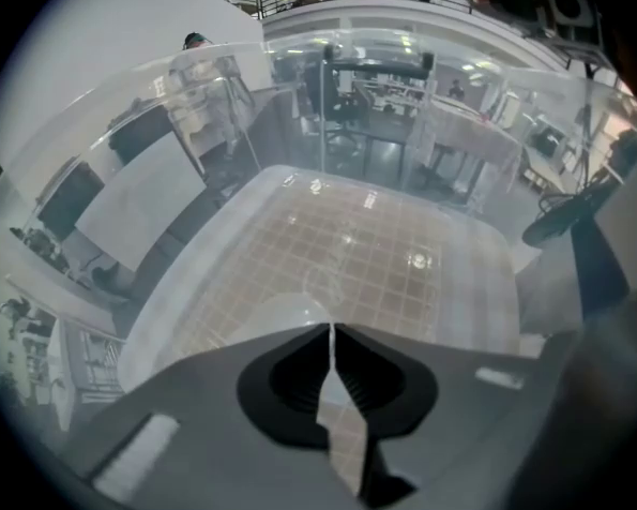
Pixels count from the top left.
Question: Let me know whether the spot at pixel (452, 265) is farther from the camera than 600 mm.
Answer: No.

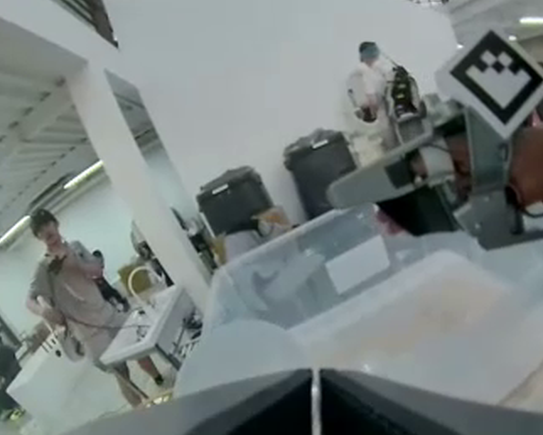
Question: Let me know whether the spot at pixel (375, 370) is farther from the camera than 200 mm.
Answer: Yes.

